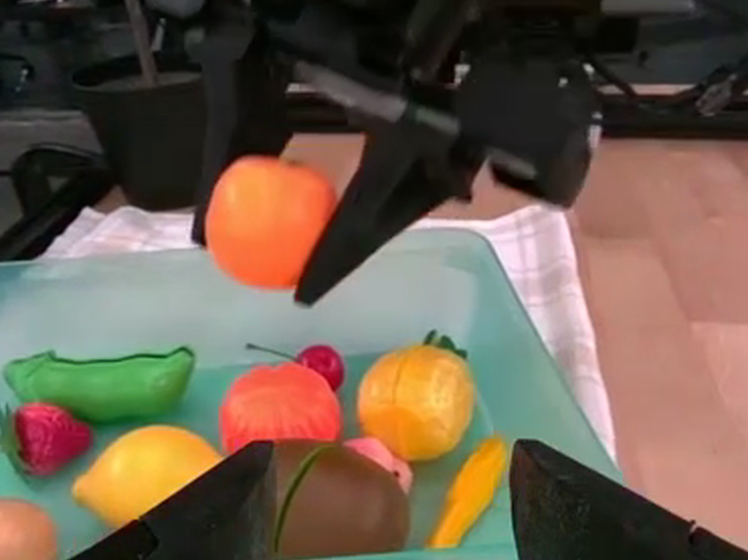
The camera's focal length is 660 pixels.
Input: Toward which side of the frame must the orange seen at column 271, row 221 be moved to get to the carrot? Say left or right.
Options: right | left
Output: right
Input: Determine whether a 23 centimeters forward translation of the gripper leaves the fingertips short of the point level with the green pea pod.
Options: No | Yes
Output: No
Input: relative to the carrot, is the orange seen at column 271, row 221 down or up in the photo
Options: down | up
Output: up
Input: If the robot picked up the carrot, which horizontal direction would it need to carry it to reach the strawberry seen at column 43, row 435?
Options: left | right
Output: left
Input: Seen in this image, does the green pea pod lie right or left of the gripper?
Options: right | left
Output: left
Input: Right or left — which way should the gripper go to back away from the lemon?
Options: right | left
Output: right
